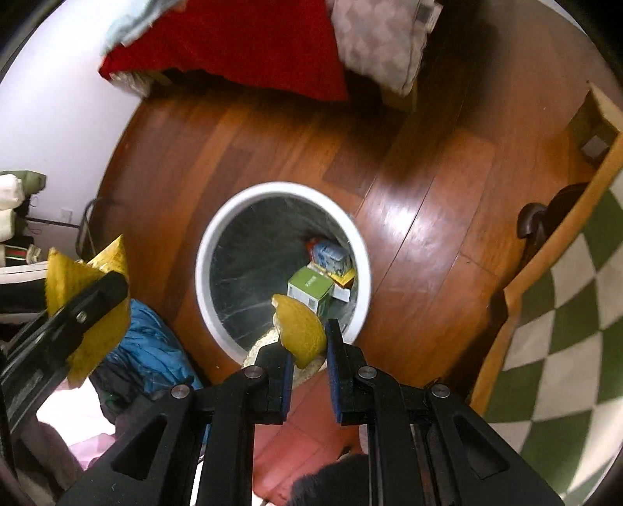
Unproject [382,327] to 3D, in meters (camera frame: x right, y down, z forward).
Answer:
(0.156, 0.136, 0.497)

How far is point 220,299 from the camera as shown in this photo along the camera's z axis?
35.3 cm

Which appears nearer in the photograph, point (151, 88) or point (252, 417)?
point (252, 417)

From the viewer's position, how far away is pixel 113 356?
48.3cm

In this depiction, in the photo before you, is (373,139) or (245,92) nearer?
(373,139)

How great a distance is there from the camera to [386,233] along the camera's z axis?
1.656ft

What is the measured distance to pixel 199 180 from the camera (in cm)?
71.7

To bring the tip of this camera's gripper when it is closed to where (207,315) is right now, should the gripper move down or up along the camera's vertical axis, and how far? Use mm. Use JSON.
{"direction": "down", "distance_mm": 36}

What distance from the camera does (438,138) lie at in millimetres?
464

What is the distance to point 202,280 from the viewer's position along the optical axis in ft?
1.084

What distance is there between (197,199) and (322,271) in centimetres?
51.5

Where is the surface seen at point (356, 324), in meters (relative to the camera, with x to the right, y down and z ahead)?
(0.049, 0.064, 0.251)

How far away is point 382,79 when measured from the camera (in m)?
0.325

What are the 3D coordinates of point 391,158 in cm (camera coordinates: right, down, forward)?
(19.1, -25.0, 50.5)

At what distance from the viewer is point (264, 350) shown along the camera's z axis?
0.316 feet

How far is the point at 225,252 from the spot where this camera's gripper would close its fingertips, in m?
0.272

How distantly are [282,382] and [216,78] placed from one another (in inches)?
45.62

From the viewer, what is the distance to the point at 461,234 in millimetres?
444

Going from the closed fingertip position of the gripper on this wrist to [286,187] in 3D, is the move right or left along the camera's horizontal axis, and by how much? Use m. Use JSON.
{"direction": "left", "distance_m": 0.030}

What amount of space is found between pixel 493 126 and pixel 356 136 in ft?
1.244

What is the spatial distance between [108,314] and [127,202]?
119.2 cm

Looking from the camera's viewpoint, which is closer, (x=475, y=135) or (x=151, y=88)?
(x=475, y=135)

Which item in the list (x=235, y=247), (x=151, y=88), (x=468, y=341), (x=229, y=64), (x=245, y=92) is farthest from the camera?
(x=151, y=88)

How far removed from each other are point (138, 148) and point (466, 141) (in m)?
1.440

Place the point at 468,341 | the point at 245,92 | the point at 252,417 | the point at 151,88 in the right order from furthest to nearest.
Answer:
the point at 151,88, the point at 245,92, the point at 468,341, the point at 252,417

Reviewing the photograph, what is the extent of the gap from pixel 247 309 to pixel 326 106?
56.6cm

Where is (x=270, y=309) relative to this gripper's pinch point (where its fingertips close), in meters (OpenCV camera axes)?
(-0.077, 0.046, 0.313)
